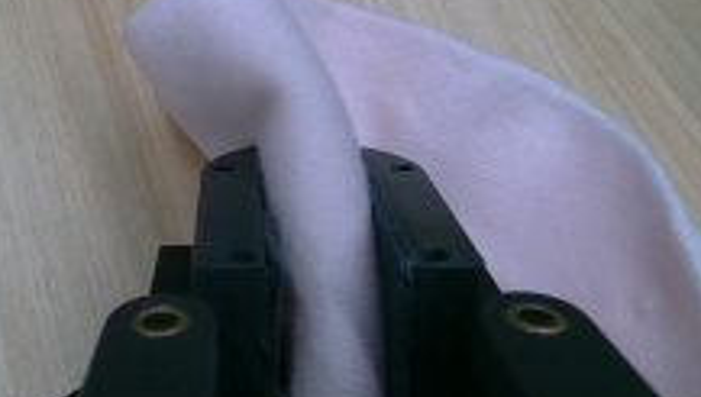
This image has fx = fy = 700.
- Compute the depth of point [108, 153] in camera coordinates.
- 11.6 centimeters.
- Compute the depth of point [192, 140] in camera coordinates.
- 12.0 centimeters.
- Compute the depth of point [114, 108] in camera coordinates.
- 11.9 centimeters.
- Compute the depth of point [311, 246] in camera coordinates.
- 8.3 centimeters.
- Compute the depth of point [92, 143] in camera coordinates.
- 11.6 centimeters.
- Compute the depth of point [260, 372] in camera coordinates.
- 7.4 centimeters.
